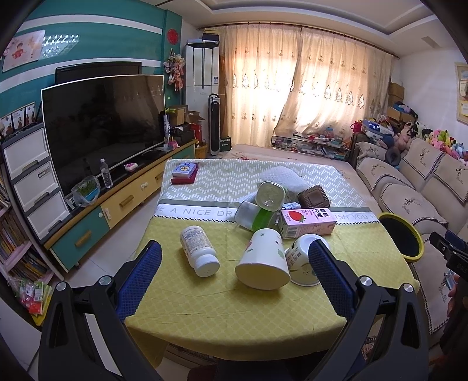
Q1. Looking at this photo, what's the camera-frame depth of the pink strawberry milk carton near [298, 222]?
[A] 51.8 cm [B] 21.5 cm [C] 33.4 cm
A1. [C] 33.4 cm

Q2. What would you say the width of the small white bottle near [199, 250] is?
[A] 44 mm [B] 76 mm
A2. [A] 44 mm

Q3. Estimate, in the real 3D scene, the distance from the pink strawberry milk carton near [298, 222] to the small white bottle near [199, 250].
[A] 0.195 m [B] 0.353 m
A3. [A] 0.195 m

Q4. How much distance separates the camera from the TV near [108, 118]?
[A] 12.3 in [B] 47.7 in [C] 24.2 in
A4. [B] 47.7 in

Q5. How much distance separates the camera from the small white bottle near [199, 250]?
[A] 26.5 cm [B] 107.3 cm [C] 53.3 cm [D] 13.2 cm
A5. [A] 26.5 cm

